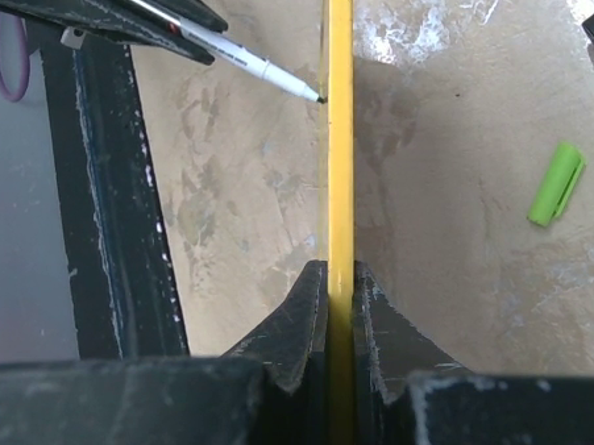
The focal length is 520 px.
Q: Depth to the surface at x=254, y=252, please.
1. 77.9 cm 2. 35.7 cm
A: 2
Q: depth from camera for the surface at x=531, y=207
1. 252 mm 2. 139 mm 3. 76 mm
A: 1
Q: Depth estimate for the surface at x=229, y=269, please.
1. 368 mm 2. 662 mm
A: 1
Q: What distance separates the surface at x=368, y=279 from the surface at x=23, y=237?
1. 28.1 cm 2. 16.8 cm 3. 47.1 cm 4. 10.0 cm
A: 3
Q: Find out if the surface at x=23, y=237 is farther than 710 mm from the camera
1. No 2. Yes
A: 1
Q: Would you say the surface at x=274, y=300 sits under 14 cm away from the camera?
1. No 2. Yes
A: 1
